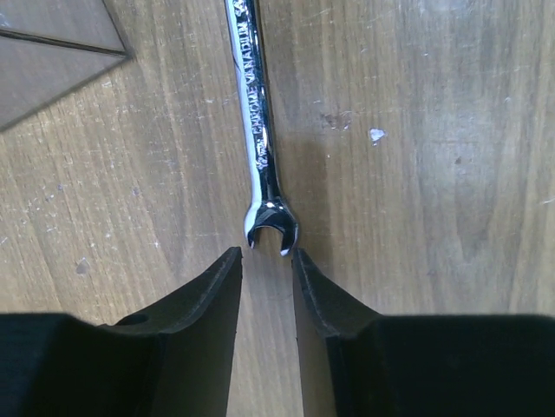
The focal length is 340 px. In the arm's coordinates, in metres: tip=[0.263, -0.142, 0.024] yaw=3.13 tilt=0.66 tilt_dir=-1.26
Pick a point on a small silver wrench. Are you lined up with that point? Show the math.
Small silver wrench: at (258, 130)
Where the gripper would land, going straight down: (270, 248)
Error right in the picture ≈ -0.004 m
Error up in the picture ≈ 0.053 m
Picture right, in the arm's axes = (cos(yaw), sin(yaw)) = (cos(3.13), sin(3.13)) = (-1.000, 0.012)
Picture up, in the arm's axes = (-sin(yaw), cos(yaw)) = (-0.012, -1.000)
Move = error right × picture right + error up × picture up = -0.004 × (-1.000, 0.012) + 0.053 × (-0.012, -1.000) = (0.003, -0.053) m
Target = tip + move = (0.263, -0.142) + (0.003, -0.053) = (0.266, -0.195) m
Length of the move = √(0.003² + (-0.053)²) = 0.053 m
Lined up (within 0.02 m)? 0.053 ≥ 0.02, so no
